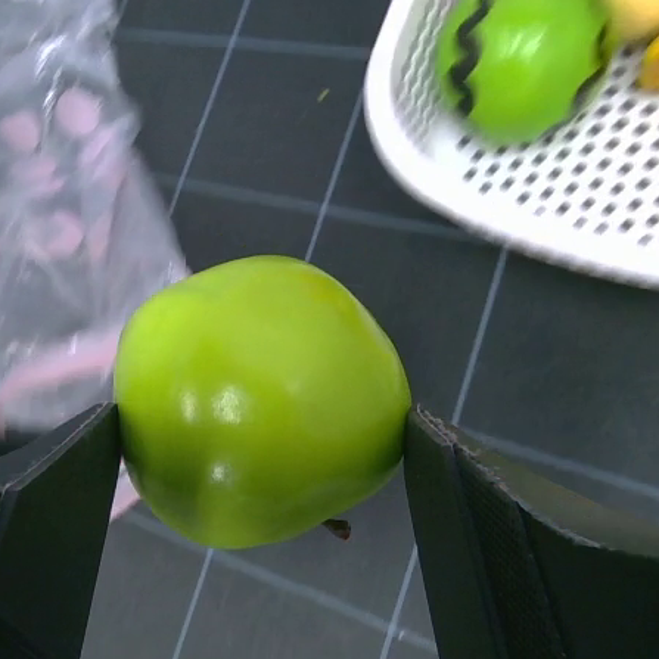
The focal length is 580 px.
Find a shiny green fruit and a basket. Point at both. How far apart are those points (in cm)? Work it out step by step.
Shiny green fruit: pixel (264, 394), depth ≈ 12.6 cm
Basket: pixel (628, 195), depth ≈ 29.8 cm
Offset in the image plane ≈ 20.9 cm
Depth offset = 29.8 − 12.6 = 17.2 cm
Distance = √(offset in the image plane² + depth offset²) = √(20.9² + 17.2²) = 27.1 cm
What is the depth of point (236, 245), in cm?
36.8
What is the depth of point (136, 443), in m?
0.14
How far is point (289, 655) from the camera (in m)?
0.31
